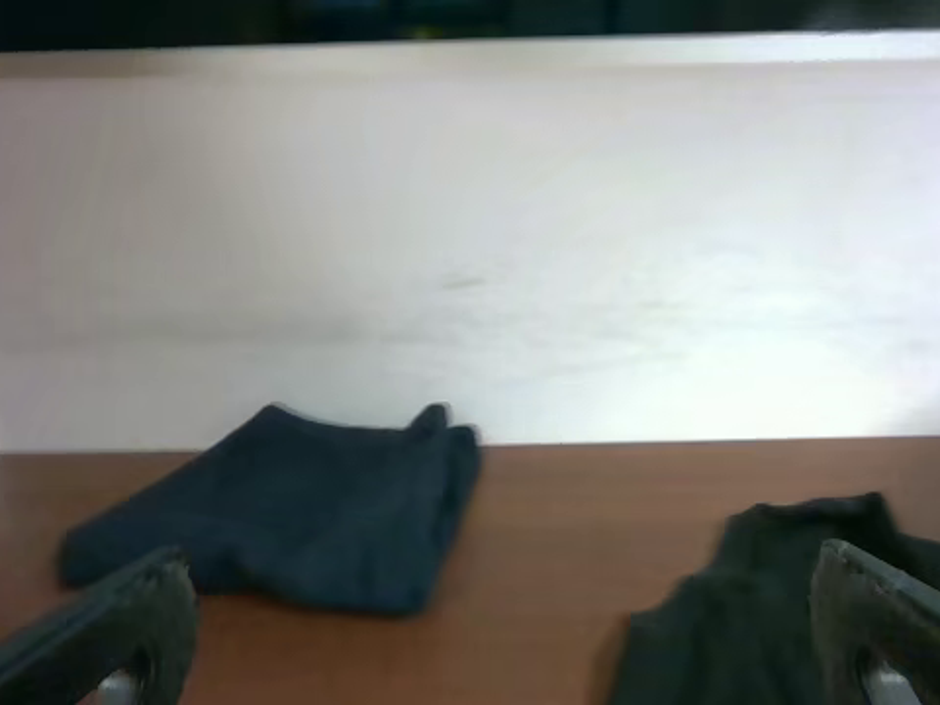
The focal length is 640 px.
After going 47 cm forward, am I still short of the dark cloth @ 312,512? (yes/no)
no
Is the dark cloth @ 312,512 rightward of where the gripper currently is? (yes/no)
no
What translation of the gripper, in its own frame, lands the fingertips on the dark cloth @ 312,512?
left: 14.9 cm, then down: 25.1 cm, then forward: 31.2 cm
